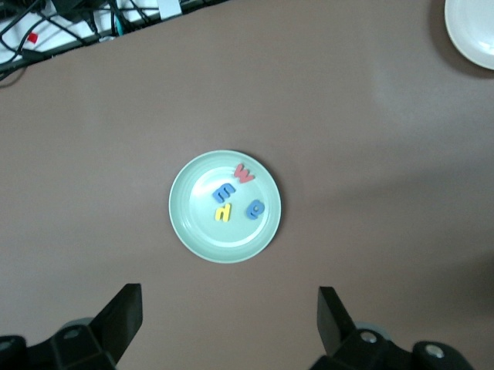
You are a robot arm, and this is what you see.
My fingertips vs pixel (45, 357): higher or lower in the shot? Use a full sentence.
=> In the shot, the fingertips appear higher than pixel (45, 357).
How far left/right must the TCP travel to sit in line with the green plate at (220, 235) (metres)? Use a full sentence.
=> The sideways correction needed to align the end effector with the green plate at (220, 235) is 0.044 metres to the left.
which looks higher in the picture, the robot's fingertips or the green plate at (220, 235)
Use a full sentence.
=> The green plate at (220, 235) is higher in the picture.
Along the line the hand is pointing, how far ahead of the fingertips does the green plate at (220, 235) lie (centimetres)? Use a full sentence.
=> The forward distance from the fingertips along the gripper's pointing direction to the green plate at (220, 235) is 38.4 centimetres.
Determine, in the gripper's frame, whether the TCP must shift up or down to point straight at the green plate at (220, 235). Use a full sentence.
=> For pointing at the green plate at (220, 235), the required vertical shift in the tool frame is down.
